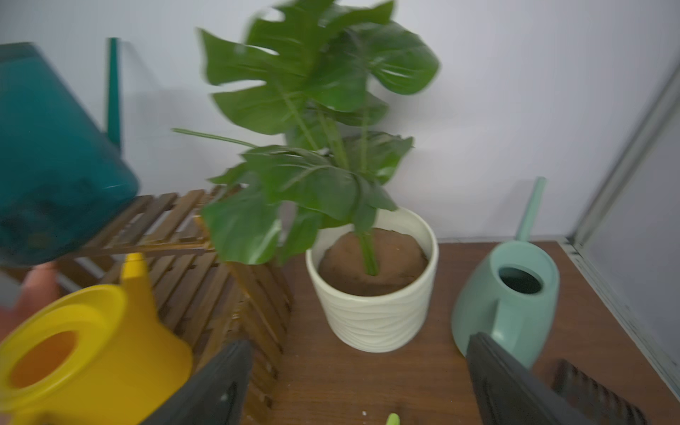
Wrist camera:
* **the white plant pot seen at 372,316 camera distance:** 33.1 centimeters.
* **camera range to the spot at pixel 560,127:** 42.3 centimeters.
* **closer to viewer the spot at pixel 513,262 vs the spot at pixel 357,31:** The spot at pixel 357,31.
* **the spot at pixel 630,336 observed depth:** 37.5 centimeters.
* **deeper object, the spot at pixel 358,385 vs the spot at pixel 483,386:** The spot at pixel 358,385.
* **lens-to-spot at pixel 568,75 distance:** 37.7 centimeters.
